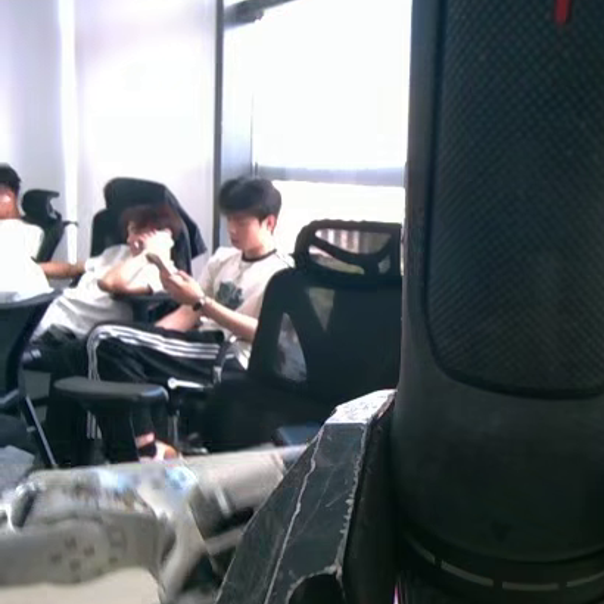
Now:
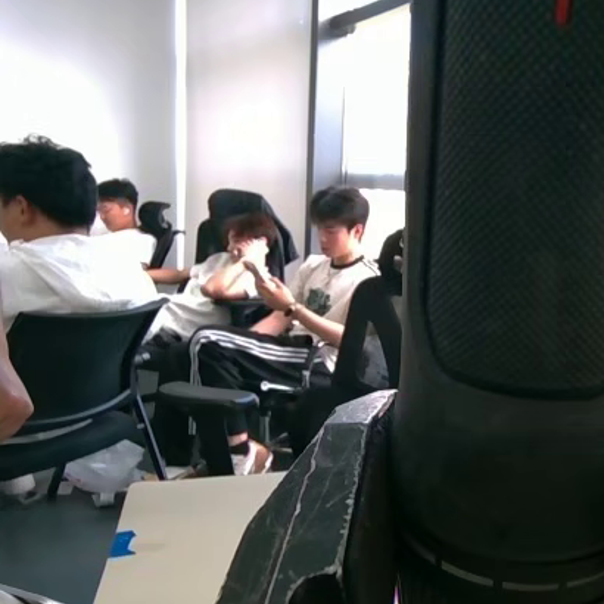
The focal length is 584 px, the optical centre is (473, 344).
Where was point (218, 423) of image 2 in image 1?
[124, 421]
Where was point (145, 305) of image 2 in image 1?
[34, 298]
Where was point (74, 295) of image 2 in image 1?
out of view
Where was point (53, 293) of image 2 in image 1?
out of view
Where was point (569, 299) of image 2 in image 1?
on the gripper
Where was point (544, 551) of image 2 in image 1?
on the gripper
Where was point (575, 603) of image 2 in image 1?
on the gripper
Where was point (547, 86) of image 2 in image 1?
on the gripper
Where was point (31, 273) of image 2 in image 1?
out of view
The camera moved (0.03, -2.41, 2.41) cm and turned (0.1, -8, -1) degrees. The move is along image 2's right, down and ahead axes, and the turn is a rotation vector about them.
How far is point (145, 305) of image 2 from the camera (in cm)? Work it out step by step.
Same point in image 1: (34, 298)
Lens distortion: too large to triangulate
Estimated depth ≈ 150.1 cm
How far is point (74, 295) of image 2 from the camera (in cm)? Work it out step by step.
Same point in image 1: out of view, so can't triangulate
Estimated depth ≈ 132.4 cm
